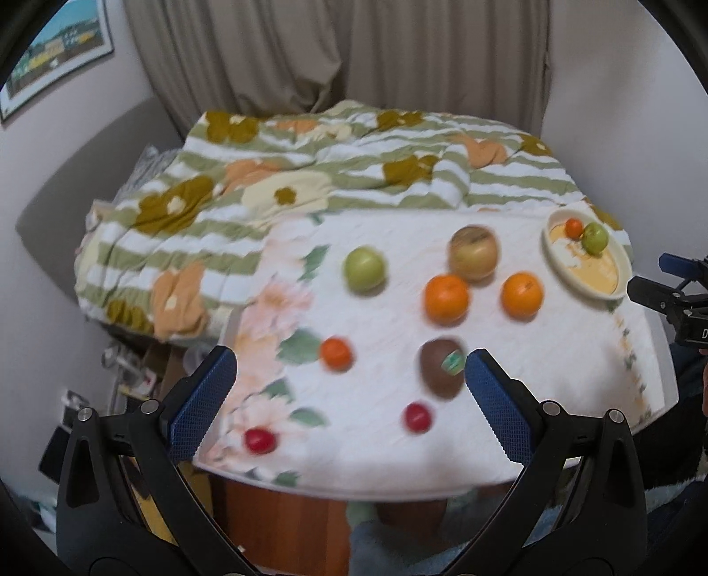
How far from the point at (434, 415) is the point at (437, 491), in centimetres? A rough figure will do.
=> approximately 9 cm
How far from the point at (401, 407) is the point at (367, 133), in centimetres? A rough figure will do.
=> approximately 105 cm
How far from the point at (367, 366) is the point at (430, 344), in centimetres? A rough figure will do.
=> approximately 7 cm
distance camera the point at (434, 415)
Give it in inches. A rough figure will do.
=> approximately 10 in
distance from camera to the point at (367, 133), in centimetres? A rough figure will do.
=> approximately 103 cm
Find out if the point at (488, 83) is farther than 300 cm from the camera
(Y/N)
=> N
